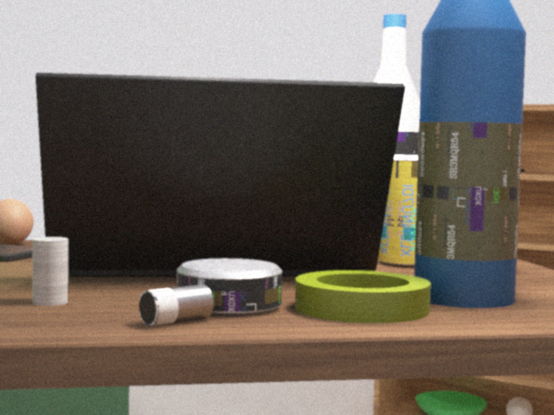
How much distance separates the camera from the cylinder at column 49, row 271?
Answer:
72.4 cm
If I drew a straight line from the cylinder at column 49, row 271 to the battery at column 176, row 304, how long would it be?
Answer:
13.0 cm
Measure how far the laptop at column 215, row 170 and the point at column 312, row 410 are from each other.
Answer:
175.8 cm
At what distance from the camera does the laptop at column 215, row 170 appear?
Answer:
83.2 cm
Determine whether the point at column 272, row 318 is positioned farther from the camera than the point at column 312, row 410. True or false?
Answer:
False
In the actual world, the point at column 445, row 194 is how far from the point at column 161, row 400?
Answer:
192.9 cm
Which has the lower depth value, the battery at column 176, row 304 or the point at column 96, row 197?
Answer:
The battery at column 176, row 304
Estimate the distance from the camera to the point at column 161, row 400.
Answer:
254.0 cm
